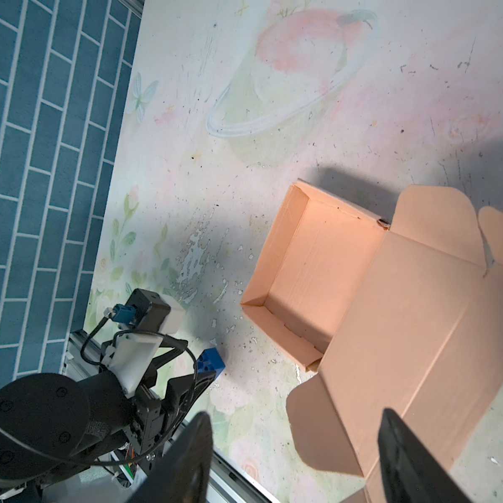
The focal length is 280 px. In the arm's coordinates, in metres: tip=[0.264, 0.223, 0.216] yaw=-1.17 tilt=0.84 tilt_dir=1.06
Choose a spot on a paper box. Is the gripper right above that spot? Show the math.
Paper box: at (315, 269)
Going straight down, the gripper lands at: (387, 368)
Offset right in the image ≈ -0.098 m
Offset up in the image ≈ 0.081 m
Image right, in the arm's axes = (cos(yaw), sin(yaw)) = (cos(-1.17), sin(-1.17)) = (0.390, -0.921)
Image up, in the arm's axes = (-sin(yaw), cos(yaw)) = (0.921, 0.390)
Move = offset right · image right + offset up · image up = -0.098 · (0.390, -0.921) + 0.081 · (0.921, 0.390) = (0.036, 0.122) m
Goal = tip + move = (0.264, 0.223) + (0.036, 0.122) = (0.300, 0.345) m
Length of the move = √(0.036² + 0.122²) = 0.127 m
Lined up (within 0.02 m)? 0.127 ≥ 0.02, so no
